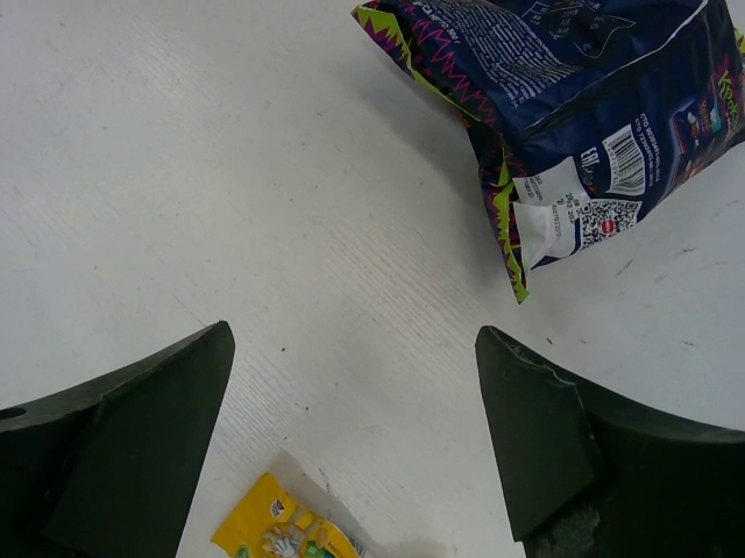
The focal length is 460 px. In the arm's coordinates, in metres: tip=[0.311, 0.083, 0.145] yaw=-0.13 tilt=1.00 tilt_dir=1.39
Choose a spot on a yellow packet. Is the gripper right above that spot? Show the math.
Yellow packet: at (268, 526)
Spot straight below the gripper: (348, 335)
Error right in the picture ≈ -0.043 m
Error up in the picture ≈ -0.103 m
Picture right, in the arm's axes = (cos(yaw), sin(yaw)) = (cos(-0.13), sin(-0.13)) = (0.992, -0.130)
Picture up, in the arm's axes = (-sin(yaw), cos(yaw)) = (0.130, 0.992)
Move = error right × picture right + error up × picture up = -0.043 × (0.992, -0.130) + (-0.103) × (0.130, 0.992) = (-0.056, -0.097) m
Goal = tip + move = (0.311, 0.083) + (-0.056, -0.097) = (0.255, -0.014) m
Length of the move = √((-0.056)² + (-0.097)²) = 0.112 m
Lined up (within 0.02 m)? 0.112 ≥ 0.02, so no
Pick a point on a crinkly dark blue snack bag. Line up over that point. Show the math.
Crinkly dark blue snack bag: at (596, 104)
Spot straight below the gripper: (348, 335)
Error right in the picture ≈ 0.108 m
Error up in the picture ≈ 0.104 m
Picture right, in the arm's axes = (cos(yaw), sin(yaw)) = (cos(-0.13), sin(-0.13)) = (0.992, -0.130)
Picture up, in the arm's axes = (-sin(yaw), cos(yaw)) = (0.130, 0.992)
Move = error right × picture right + error up × picture up = 0.108 × (0.992, -0.130) + 0.104 × (0.130, 0.992) = (0.121, 0.089) m
Goal = tip + move = (0.311, 0.083) + (0.121, 0.089) = (0.432, 0.172) m
Length of the move = √(0.121² + 0.089²) = 0.150 m
Already lined up (within 0.02 m)? 0.150 ≥ 0.02, so no
